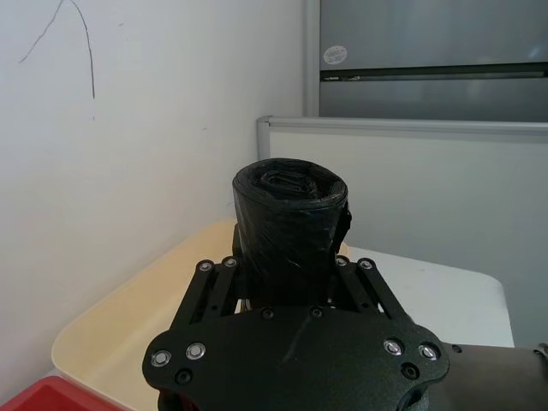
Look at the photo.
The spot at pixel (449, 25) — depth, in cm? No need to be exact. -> Its depth is about 88 cm.
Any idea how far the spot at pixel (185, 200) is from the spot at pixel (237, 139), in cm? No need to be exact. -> Around 21 cm, point to point.
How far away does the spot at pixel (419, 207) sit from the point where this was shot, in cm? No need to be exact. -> Its depth is about 76 cm.
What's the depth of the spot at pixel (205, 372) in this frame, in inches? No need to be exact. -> I'd estimate 4 in.
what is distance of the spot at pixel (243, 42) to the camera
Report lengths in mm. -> The depth is 701 mm.
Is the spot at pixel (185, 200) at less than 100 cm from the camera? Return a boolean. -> True
